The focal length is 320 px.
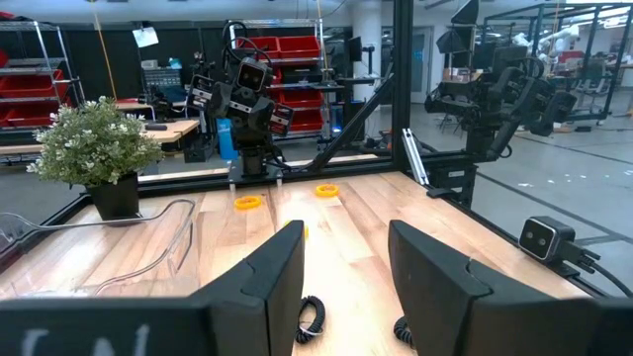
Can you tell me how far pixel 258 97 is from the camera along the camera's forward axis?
59.3 cm

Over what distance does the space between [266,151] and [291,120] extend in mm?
178

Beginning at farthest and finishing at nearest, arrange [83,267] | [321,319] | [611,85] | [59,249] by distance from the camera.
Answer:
[611,85]
[59,249]
[83,267]
[321,319]

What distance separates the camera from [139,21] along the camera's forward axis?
3.860 meters

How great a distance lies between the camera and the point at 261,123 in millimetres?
588

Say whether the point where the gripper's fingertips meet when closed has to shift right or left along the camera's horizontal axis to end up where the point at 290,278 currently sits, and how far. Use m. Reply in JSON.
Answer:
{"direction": "left", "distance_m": 0.017}

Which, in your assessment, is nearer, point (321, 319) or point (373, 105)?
point (321, 319)

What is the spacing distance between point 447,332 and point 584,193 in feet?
11.087

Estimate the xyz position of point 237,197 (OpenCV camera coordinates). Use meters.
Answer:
(-0.180, 0.035, 0.708)

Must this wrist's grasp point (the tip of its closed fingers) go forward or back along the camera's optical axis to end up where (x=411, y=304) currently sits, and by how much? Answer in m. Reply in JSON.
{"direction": "back", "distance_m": 0.023}

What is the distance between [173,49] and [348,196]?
4.160 metres

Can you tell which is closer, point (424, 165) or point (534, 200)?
point (424, 165)

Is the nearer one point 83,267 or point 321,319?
point 321,319

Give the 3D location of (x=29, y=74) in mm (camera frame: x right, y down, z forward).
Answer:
(-3402, -1251, 3715)

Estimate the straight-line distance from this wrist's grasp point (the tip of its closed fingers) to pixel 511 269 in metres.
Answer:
0.396

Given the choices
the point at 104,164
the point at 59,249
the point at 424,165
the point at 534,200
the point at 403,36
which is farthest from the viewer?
the point at 534,200

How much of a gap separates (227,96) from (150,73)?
13.059ft

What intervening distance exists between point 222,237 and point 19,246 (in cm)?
30.9

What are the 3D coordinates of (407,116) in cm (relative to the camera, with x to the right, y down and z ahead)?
(21.8, -16.0, 78.8)

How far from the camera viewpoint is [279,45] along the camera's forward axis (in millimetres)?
3856

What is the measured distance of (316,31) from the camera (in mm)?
4149

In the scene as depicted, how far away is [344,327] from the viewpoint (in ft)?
1.079

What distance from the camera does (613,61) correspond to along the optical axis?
3689 mm

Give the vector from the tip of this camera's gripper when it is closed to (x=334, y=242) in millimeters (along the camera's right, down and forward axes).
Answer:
(14, 76, 387)

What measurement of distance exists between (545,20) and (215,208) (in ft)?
15.794

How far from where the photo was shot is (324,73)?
392.4 centimetres

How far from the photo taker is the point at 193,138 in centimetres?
303.2
